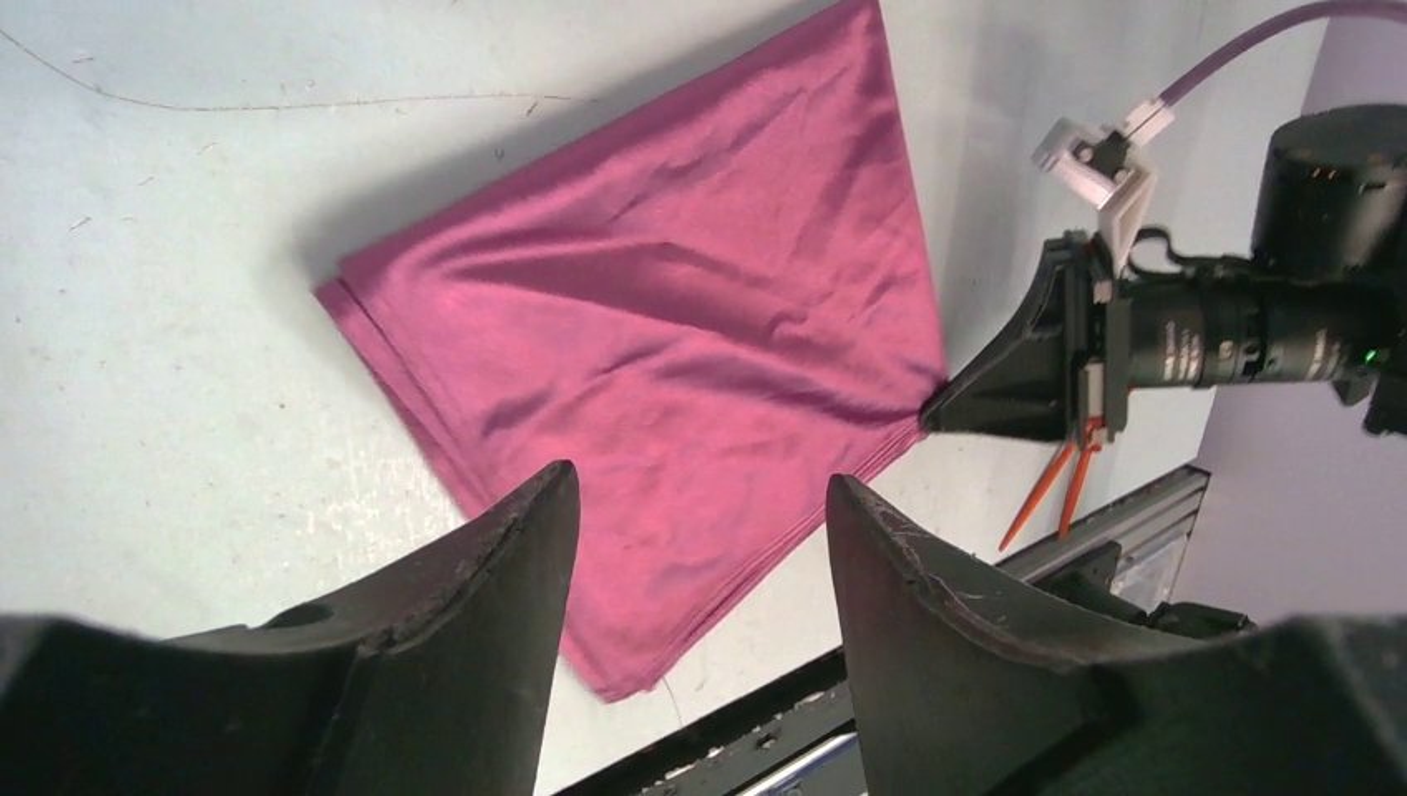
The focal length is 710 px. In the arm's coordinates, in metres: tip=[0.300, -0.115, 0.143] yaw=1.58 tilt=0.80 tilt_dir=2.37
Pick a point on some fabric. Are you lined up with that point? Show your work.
Fabric: pixel (652, 319)
Going straight down, the gripper lands at: (478, 347)
Offset right in the picture ≈ 0.072 m
Offset up in the picture ≈ 0.000 m
Picture right, in the arm's axes = (cos(yaw), sin(yaw)) = (cos(1.58), sin(1.58)) = (-0.009, 1.000)
Picture up, in the arm's axes = (-sin(yaw), cos(yaw)) = (-1.000, -0.009)
Move = offset right × picture right + offset up × picture up = 0.072 × (-0.009, 1.000) + 0.000 × (-1.000, -0.009) = (-0.001, 0.072) m
Goal = tip + move = (0.300, -0.115) + (-0.001, 0.072) = (0.299, -0.043) m
Length of the move = √((-0.001)² + 0.072²) = 0.072 m
Lined up (within 0.02 m)? 0.072 ≥ 0.02, so no
